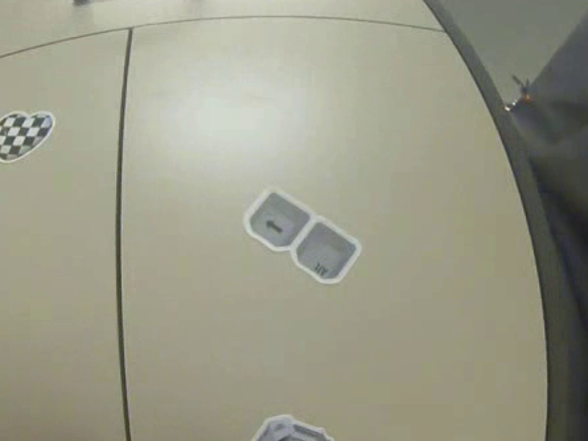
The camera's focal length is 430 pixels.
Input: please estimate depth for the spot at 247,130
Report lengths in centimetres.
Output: That's 25.6 centimetres.
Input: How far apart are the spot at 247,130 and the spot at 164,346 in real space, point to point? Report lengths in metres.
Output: Somewhere around 0.153 metres.
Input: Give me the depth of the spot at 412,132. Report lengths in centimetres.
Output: The depth is 26.9 centimetres.
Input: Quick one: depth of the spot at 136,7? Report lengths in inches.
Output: Somewhere near 12.0 inches.
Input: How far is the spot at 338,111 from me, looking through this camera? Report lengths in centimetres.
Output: 26.9 centimetres from the camera.
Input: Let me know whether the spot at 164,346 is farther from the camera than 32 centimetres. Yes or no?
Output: No.
